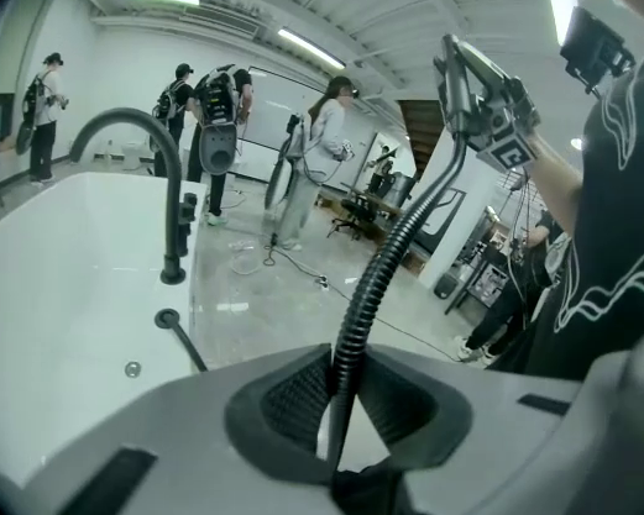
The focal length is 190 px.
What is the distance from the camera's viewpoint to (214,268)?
3.971 feet

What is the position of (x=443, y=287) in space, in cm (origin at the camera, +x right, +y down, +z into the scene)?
(150.9, 38.5, 203.1)

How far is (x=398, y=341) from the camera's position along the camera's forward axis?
1.175 metres

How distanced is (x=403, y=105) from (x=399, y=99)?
0.209 meters

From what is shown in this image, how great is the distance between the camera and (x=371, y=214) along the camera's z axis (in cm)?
280.4

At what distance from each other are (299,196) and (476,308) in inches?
95.58

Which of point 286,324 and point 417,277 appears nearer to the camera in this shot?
point 286,324

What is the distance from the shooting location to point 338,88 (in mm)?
1124

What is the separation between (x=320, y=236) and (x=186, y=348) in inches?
84.35

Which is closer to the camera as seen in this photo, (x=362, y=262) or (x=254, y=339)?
(x=254, y=339)

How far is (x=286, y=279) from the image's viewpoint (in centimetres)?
137.9

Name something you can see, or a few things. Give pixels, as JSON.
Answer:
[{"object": "hose", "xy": [365, 295]}]

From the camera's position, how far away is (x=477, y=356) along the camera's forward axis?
1094mm

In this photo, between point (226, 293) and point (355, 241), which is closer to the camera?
point (226, 293)

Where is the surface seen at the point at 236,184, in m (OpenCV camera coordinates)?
(-1.541, -1.285, 3.096)

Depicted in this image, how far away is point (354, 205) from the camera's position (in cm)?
277.2

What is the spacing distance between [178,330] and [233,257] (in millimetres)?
1213

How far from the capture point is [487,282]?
163.9cm
